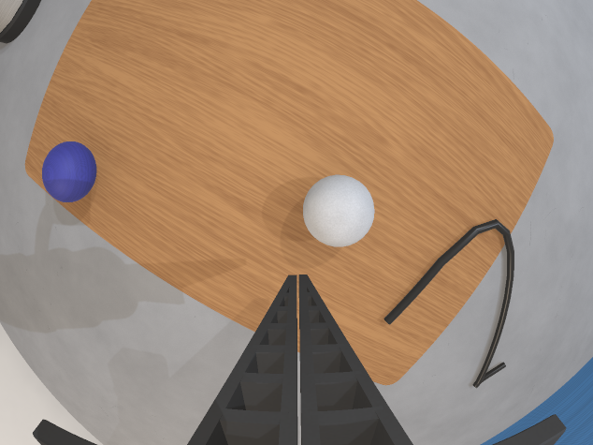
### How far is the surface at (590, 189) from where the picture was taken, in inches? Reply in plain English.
In camera coordinates, the surface at (590, 189) has a depth of 6.5 in.

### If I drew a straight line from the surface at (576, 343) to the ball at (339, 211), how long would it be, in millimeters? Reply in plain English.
Between the surface at (576, 343) and the ball at (339, 211), the distance is 409 mm.

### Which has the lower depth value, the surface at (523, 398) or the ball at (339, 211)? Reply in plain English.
Comparing the surface at (523, 398) with the ball at (339, 211), the nearer to the camera is the ball at (339, 211).

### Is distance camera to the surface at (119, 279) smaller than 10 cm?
No.

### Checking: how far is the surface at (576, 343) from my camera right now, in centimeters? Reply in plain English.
Looking through the camera, the surface at (576, 343) is about 21.3 cm away.

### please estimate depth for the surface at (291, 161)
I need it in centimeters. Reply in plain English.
The estimated depth of the surface at (291, 161) from the camera is 16.6 cm.

